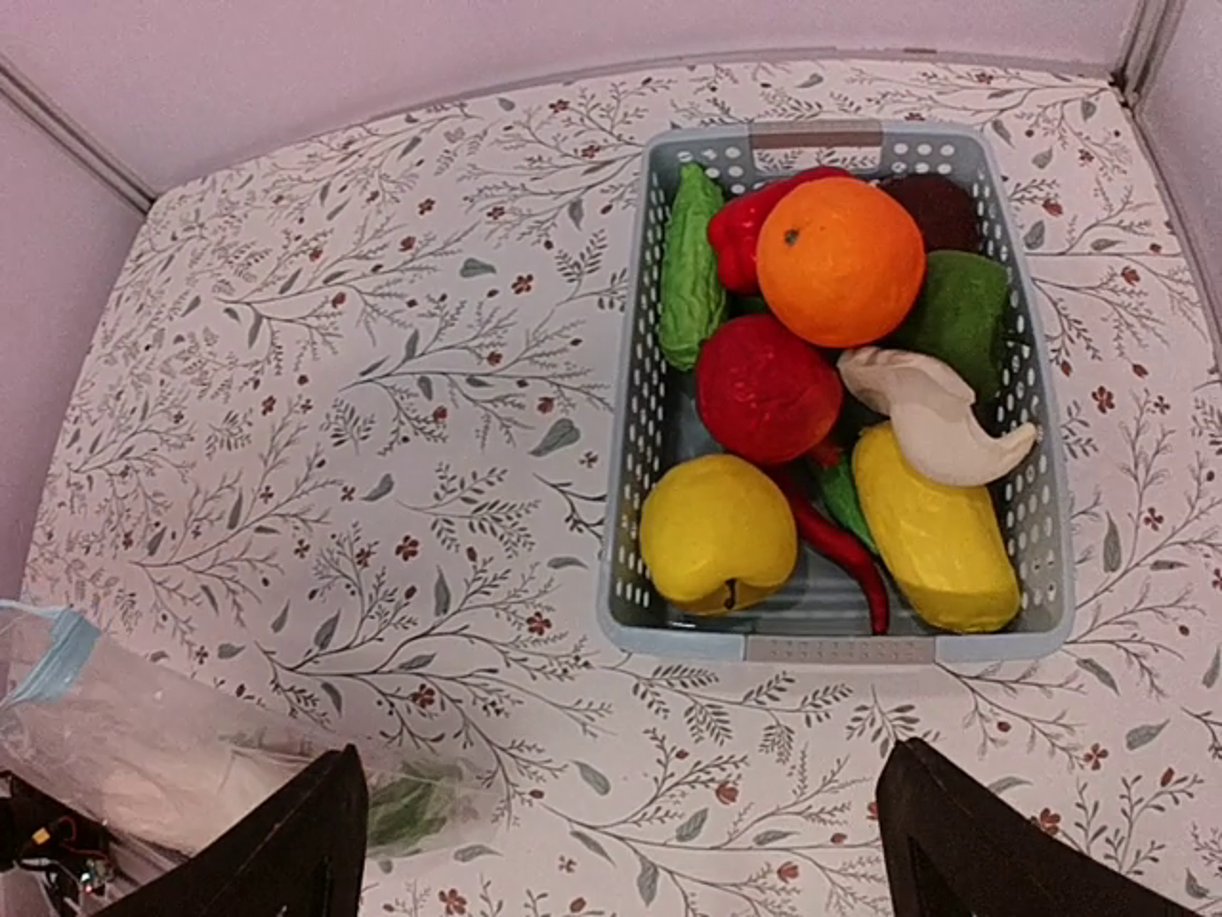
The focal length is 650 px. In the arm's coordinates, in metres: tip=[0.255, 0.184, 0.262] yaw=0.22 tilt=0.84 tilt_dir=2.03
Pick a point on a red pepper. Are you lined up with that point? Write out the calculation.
Red pepper: pixel (736, 224)
Where the gripper would land if lowered vertically: (742, 719)
Offset right in the picture ≈ 0.024 m
Offset up in the picture ≈ 0.235 m
Picture right, in the arm's axes = (cos(yaw), sin(yaw)) = (cos(0.22), sin(0.22)) = (0.976, 0.218)
Picture up, in the arm's axes = (-sin(yaw), cos(yaw)) = (-0.218, 0.976)
Move = offset right × picture right + offset up × picture up = 0.024 × (0.976, 0.218) + 0.235 × (-0.218, 0.976) = (-0.028, 0.235) m
Goal = tip + move = (0.255, 0.184) + (-0.028, 0.235) = (0.227, 0.419) m
Length of the move = √((-0.028)² + 0.235²) = 0.237 m
Lined up (within 0.02 m)? 0.237 ≥ 0.02, so no
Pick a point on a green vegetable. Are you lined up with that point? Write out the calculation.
Green vegetable: pixel (694, 295)
Where the gripper would land if lowered vertically: (742, 719)
Offset right in the picture ≈ -0.004 m
Offset up in the picture ≈ 0.217 m
Picture right, in the arm's axes = (cos(yaw), sin(yaw)) = (cos(0.22), sin(0.22)) = (0.976, 0.218)
Picture up, in the arm's axes = (-sin(yaw), cos(yaw)) = (-0.218, 0.976)
Move = offset right × picture right + offset up × picture up = -0.004 × (0.976, 0.218) + 0.217 × (-0.218, 0.976) = (-0.051, 0.211) m
Goal = tip + move = (0.255, 0.184) + (-0.051, 0.211) = (0.204, 0.395) m
Length of the move = √((-0.051)² + 0.211²) = 0.217 m
Lined up (within 0.02 m)? 0.217 ≥ 0.02, so no
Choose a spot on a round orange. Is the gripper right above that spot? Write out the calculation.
Round orange: pixel (842, 249)
Where the gripper would land if lowered vertically: (742, 719)
Offset right in the picture ≈ 0.066 m
Offset up in the picture ≈ 0.178 m
Picture right, in the arm's axes = (cos(yaw), sin(yaw)) = (cos(0.22), sin(0.22)) = (0.976, 0.218)
Picture up, in the arm's axes = (-sin(yaw), cos(yaw)) = (-0.218, 0.976)
Move = offset right × picture right + offset up × picture up = 0.066 × (0.976, 0.218) + 0.178 × (-0.218, 0.976) = (0.026, 0.188) m
Goal = tip + move = (0.255, 0.184) + (0.026, 0.188) = (0.281, 0.372) m
Length of the move = √(0.026² + 0.188²) = 0.190 m
Lined up (within 0.02 m)? 0.190 ≥ 0.02, so no
